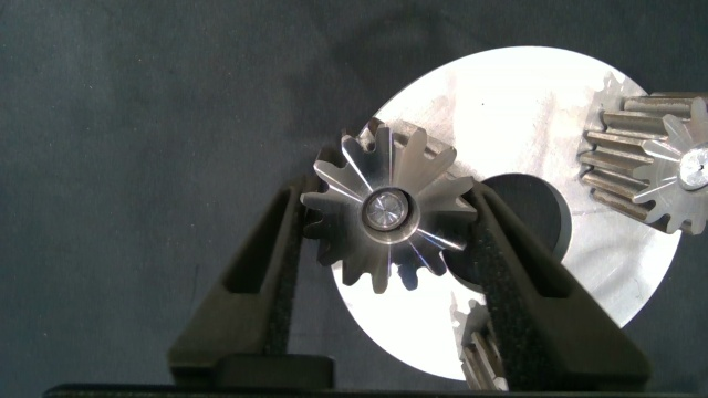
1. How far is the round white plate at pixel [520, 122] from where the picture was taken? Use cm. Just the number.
12.9
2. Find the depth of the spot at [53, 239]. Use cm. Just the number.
14.5
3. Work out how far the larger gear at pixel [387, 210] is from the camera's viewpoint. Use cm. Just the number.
10.7
